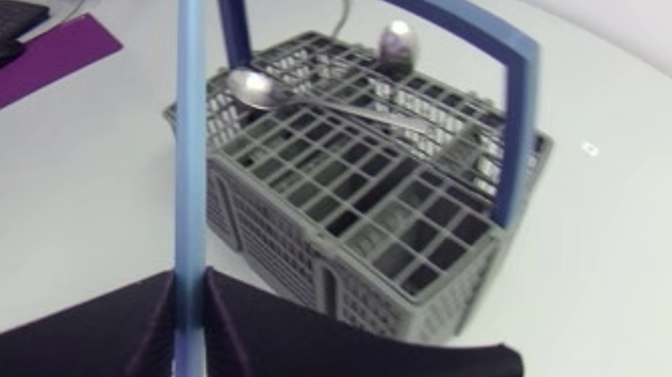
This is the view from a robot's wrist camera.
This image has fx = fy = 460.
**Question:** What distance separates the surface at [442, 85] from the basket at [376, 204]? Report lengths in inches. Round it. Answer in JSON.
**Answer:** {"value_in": 5}

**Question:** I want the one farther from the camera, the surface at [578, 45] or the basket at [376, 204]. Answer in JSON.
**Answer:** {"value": "surface at [578, 45]"}

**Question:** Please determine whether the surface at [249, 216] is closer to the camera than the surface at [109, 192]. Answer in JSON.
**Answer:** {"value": true}

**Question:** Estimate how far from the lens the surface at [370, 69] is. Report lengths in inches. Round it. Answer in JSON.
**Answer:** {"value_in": 12}

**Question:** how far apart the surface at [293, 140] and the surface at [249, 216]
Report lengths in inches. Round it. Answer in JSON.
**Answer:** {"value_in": 2}

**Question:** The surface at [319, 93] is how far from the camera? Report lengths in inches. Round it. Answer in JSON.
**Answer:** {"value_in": 12}

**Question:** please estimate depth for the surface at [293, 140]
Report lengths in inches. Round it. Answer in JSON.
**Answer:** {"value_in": 10}

